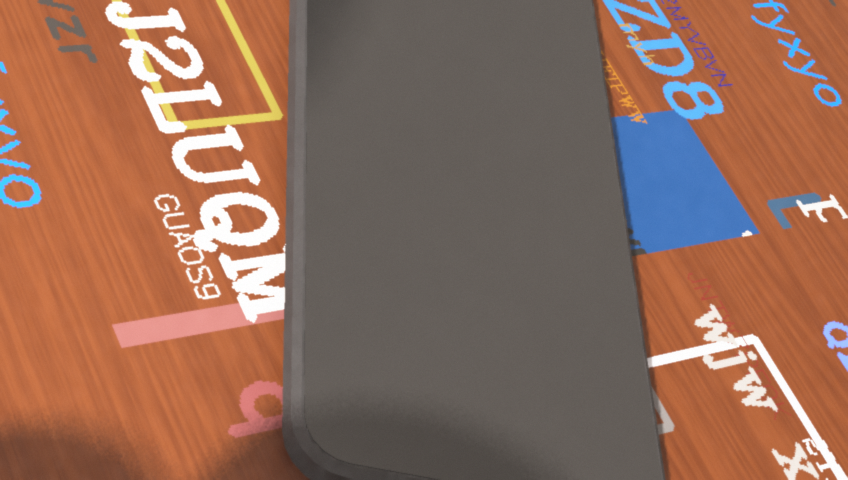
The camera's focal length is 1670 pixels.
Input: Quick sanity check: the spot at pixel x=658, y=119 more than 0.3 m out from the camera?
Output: yes
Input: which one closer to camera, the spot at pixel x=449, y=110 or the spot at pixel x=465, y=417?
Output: the spot at pixel x=465, y=417
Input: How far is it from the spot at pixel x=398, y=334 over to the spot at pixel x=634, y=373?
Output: 0.052 m
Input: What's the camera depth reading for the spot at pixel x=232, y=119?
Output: 0.351 m
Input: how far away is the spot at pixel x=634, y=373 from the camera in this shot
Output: 0.339 m
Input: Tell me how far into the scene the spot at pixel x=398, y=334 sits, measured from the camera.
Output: 0.321 m
